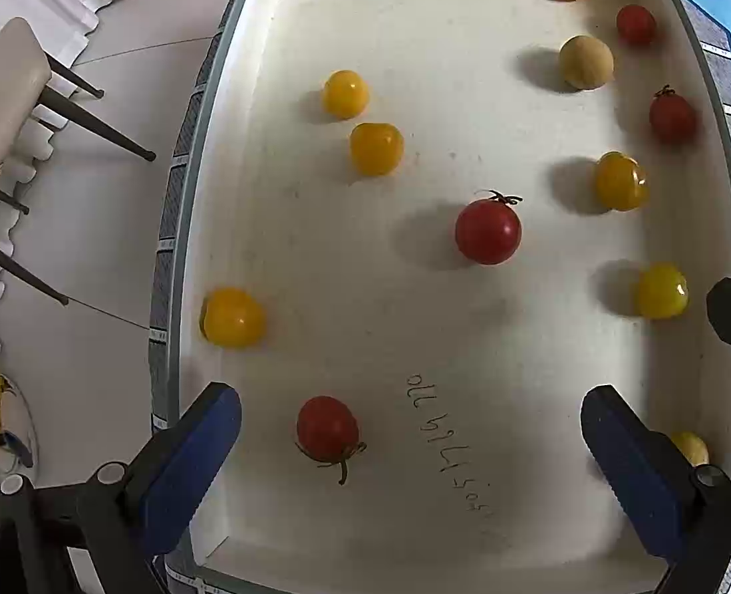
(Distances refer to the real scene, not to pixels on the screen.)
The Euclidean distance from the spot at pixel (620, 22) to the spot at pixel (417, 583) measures 10.6 inches.
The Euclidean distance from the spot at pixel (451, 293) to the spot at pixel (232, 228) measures 3.8 inches.
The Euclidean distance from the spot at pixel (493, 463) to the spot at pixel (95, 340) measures 40.3 inches.
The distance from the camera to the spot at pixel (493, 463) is 5.5 inches.
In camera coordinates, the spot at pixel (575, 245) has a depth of 5.6 inches.
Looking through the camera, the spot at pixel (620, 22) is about 5.3 inches away.
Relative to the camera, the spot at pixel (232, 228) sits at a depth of 6.7 inches.
